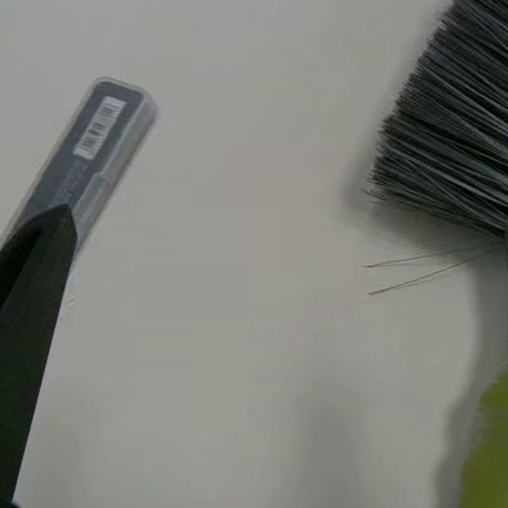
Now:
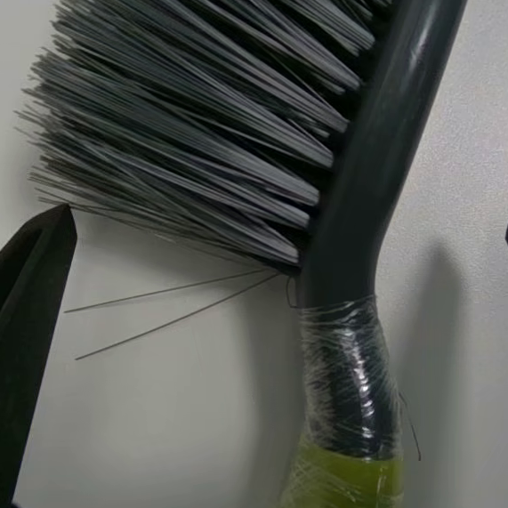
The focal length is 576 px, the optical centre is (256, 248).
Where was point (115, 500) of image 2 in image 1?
[381, 379]
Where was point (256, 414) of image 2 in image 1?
[478, 339]
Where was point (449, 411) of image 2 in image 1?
out of view
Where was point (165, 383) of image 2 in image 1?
[420, 313]
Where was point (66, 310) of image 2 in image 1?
[362, 265]
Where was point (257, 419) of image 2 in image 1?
[478, 342]
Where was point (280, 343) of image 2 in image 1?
[497, 297]
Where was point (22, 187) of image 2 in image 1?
[344, 196]
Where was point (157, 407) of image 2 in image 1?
[413, 327]
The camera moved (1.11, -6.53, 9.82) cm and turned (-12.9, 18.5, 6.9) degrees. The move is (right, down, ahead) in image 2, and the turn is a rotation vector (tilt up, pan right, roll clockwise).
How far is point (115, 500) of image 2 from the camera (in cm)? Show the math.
Match in image 1: (381, 379)
Lens distortion: small
Without the rotation = (381, 379) rotated by (12.9, -18.5, -6.9) degrees = (198, 241)
Shift in y = 241 − 500 = -259 px
Pixels from centre = 241 − 248 = -7 px
Depth = (focal length × move down − pixels from centre × move ahead) / shift = (576 × (-6.53) − (-7) × 9.82) / (-259) = (-3761.28 − (-68.74)) / (-259) = -3692.54 / (-259) = 14.3 cm
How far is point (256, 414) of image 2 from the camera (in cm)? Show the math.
Match in image 1: (478, 339)
Lens distortion: small
Without the rotation = (478, 339) rotated by (12.9, -18.5, -6.9) degrees = (282, 191)
Shift in y = 191 − 414 = -223 px
Pixels from centre = 191 − 248 = -57 px
Depth = (focal length × move down − pixels from centre × move ahead) / shift = (576 × (-6.53) − (-57) × 9.82) / (-223) = (-3761.28 − (-559.74)) / (-223) = -3201.54 / (-223) = 14.4 cm
